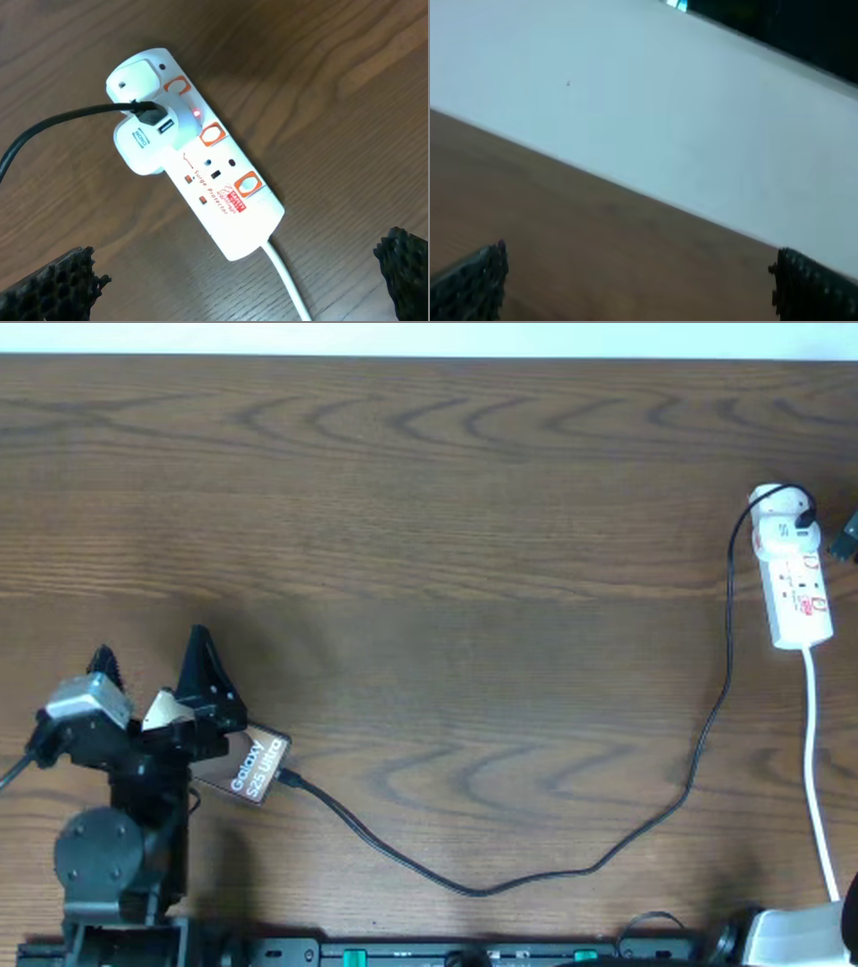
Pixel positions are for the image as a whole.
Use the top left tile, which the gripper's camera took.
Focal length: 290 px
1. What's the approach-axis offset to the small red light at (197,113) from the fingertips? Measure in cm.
about 17.7 cm
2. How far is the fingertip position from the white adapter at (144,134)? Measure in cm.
about 15.8 cm
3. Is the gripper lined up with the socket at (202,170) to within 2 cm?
no
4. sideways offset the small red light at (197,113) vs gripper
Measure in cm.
2.7 cm left
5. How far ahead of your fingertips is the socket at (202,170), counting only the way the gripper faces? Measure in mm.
about 157 mm
